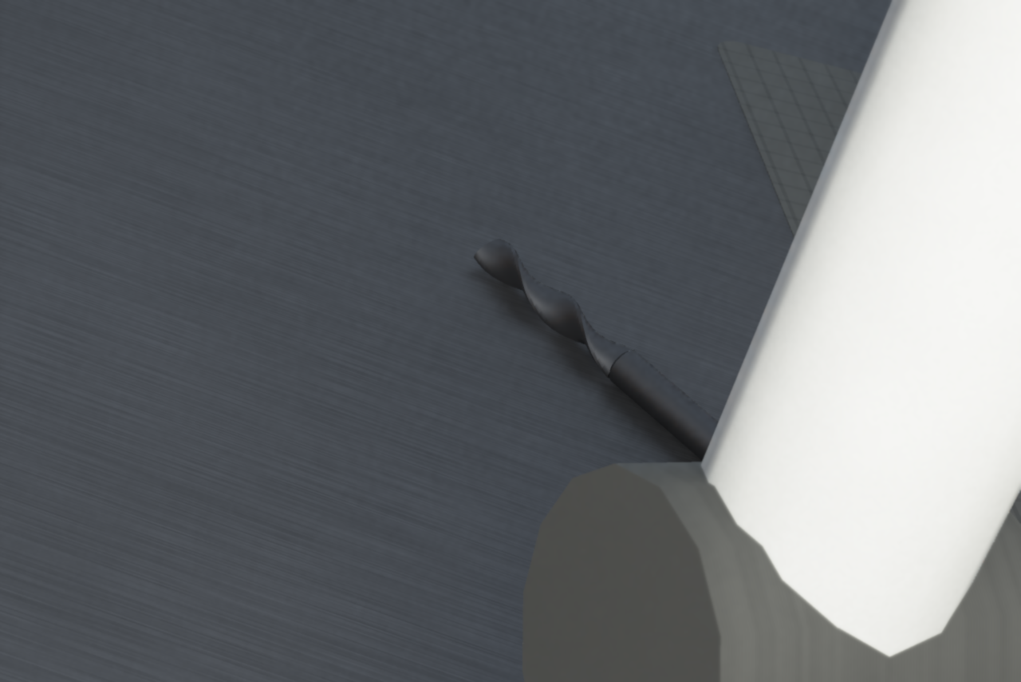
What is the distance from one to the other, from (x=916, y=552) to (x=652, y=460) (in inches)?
10.97

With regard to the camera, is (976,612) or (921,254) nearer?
(921,254)

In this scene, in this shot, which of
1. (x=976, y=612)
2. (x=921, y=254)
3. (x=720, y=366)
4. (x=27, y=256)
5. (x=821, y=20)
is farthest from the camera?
(x=821, y=20)

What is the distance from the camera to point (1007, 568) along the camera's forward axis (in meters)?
0.269

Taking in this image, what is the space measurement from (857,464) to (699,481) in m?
0.027

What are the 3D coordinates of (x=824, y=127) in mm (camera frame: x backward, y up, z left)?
(-745, 83, -122)

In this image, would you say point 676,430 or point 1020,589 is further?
point 676,430

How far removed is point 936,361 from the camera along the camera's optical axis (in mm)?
232

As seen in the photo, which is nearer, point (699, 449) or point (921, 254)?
point (921, 254)

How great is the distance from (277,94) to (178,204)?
86 mm

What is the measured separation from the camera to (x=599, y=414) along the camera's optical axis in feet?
1.754

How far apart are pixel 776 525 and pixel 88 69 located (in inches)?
15.98

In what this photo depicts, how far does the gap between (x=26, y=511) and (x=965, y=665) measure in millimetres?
241

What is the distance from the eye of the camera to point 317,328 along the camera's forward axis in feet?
1.725

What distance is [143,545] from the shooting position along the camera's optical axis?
17.09 inches

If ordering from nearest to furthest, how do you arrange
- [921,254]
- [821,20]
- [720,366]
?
[921,254] → [720,366] → [821,20]

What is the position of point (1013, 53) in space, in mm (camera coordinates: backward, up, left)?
(-214, 32, -56)

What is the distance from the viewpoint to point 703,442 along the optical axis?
52.5 cm

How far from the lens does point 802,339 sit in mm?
242

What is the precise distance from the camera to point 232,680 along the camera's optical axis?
40.9cm

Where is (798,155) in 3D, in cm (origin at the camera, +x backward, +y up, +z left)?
(-71.6, 6.9, -10.8)

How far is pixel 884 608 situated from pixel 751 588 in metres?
0.018

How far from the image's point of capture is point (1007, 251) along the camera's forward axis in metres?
0.224
